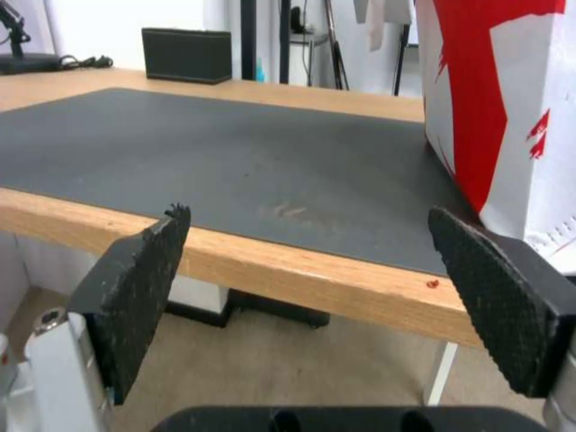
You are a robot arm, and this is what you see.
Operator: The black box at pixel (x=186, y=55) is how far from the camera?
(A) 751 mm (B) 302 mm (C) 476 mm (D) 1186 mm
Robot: (A)
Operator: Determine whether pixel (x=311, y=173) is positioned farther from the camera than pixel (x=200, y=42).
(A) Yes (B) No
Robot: (B)
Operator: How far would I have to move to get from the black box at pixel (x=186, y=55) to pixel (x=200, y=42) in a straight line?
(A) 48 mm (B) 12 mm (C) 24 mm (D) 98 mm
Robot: (A)
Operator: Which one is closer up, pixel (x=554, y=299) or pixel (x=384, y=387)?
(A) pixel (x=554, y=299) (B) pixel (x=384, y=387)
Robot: (A)
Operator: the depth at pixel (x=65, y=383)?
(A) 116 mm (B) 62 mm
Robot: (B)
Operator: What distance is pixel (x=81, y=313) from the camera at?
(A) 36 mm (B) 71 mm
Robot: (B)
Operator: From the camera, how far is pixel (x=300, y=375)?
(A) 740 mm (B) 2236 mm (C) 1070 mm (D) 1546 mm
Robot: (C)
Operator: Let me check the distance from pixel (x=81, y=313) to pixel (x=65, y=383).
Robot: 13 mm
